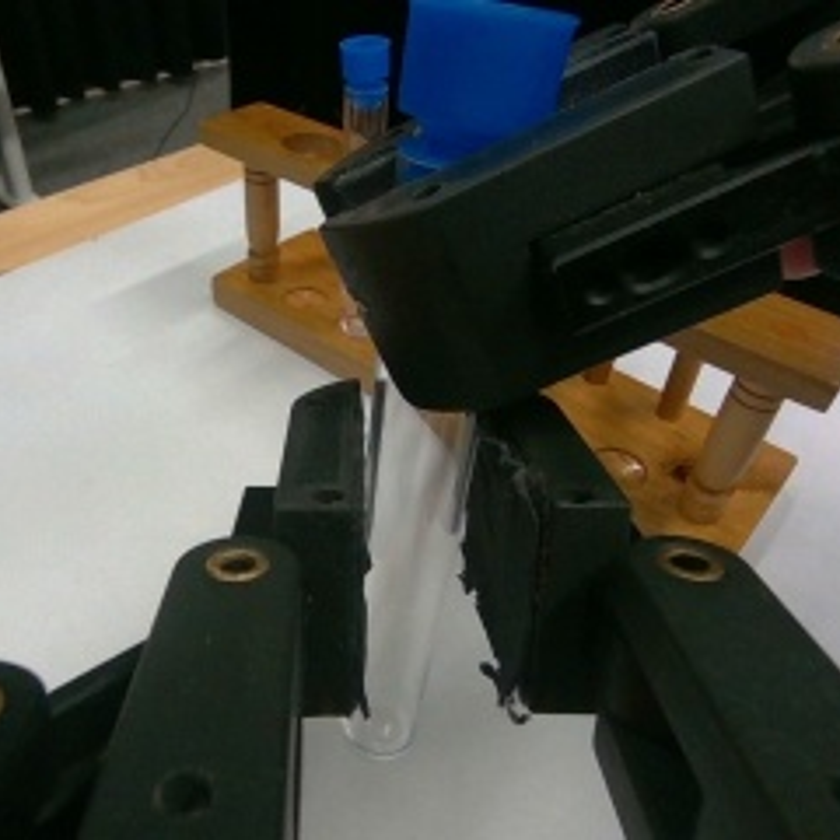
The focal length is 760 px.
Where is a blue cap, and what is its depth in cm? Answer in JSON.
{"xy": [484, 47], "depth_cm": 7.0}
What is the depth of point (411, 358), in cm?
7.8
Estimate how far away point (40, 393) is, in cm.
30.4
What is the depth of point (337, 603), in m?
0.077
